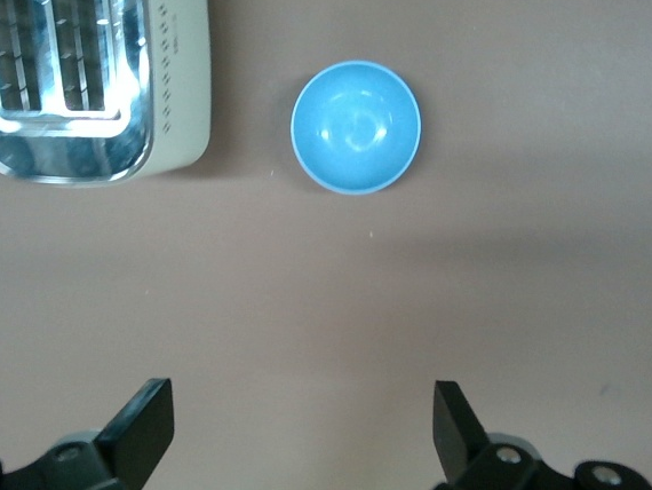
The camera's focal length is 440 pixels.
Prompt: Find the toaster and give the pixel.
Response: x=87, y=69

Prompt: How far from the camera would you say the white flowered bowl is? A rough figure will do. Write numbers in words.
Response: Can't see any white flowered bowl.

Prompt: Checking: how far is the surface at x=415, y=252 from my camera right now? A rough figure will do. Write numbers in words.
Response: Fifty-five centimetres.

Prompt: Estimate the true distance between the blue bowl located at x=356, y=127 and the surface at x=119, y=52. A rough figure will do. Write numbers in words.
Response: Twenty-five centimetres.

